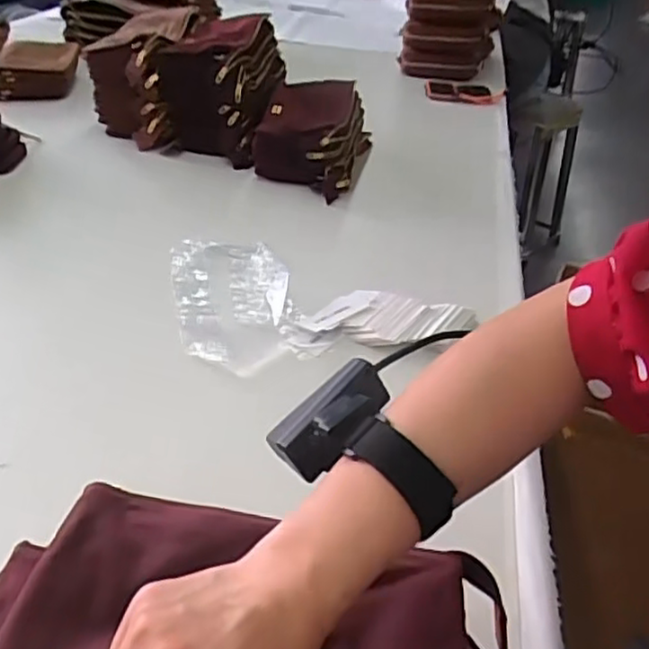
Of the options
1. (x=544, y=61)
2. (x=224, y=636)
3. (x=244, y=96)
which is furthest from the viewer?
(x=544, y=61)

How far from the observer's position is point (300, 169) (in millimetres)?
1080

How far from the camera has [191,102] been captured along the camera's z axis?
1102 mm

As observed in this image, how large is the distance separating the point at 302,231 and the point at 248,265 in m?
0.23

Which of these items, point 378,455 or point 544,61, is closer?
point 378,455

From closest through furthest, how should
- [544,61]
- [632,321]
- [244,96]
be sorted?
[632,321] < [244,96] < [544,61]

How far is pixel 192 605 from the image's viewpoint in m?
0.30

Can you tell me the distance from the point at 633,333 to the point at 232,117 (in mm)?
927

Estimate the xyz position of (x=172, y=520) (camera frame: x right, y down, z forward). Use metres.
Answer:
(-0.092, 0.117, 0.411)

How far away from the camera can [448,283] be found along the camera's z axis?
3.779 ft

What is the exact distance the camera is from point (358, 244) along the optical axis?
3.521 ft

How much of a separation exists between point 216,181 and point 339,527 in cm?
88.6

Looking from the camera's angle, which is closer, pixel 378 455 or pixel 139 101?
pixel 378 455

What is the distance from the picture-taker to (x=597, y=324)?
0.33 metres

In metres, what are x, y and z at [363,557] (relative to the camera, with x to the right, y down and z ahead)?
(0.018, 0.105, 0.311)

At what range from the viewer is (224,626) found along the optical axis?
286 millimetres

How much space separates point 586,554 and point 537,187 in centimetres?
170.1

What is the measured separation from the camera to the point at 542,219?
273.1cm

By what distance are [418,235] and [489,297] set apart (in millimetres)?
184

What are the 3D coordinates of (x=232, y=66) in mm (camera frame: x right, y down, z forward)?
(-150, -419, 1102)

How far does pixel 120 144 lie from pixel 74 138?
8.4 cm

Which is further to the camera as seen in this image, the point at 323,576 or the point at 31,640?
the point at 31,640

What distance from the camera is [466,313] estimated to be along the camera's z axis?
0.78 meters
